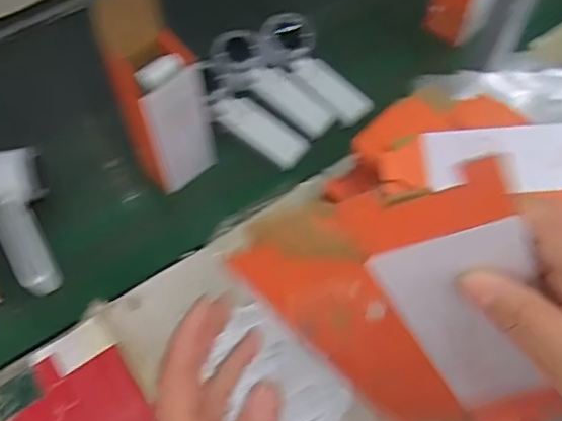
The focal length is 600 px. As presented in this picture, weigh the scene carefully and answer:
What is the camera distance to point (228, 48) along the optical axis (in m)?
0.730

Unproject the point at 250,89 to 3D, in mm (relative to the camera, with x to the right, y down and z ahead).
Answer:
(-37, -149, 743)

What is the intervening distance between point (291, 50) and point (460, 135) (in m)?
0.311

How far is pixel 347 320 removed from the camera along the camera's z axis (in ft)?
0.912

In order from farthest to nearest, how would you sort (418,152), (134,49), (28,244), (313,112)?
(313,112), (28,244), (134,49), (418,152)

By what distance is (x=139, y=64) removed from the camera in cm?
56.8

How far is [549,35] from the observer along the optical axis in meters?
0.778

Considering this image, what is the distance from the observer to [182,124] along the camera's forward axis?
0.600 meters

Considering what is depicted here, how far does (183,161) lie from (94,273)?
202mm

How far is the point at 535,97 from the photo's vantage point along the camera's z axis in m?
0.698

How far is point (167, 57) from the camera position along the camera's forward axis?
0.572 metres

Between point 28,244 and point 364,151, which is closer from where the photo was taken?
point 364,151

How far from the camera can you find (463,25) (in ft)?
2.500

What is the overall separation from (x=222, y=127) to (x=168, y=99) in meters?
0.148

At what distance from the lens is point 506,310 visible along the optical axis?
0.245 metres

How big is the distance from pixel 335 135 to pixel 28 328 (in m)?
0.427

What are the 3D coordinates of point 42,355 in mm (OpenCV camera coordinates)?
(-233, 142, 592)

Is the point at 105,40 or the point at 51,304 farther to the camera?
the point at 51,304

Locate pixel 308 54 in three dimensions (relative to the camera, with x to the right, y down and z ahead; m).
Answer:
(0.034, -0.195, 0.749)

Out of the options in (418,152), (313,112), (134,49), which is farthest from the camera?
(313,112)

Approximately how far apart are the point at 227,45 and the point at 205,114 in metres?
0.145

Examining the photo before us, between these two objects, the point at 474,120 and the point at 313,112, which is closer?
the point at 474,120

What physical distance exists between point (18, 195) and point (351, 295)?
1.643 feet
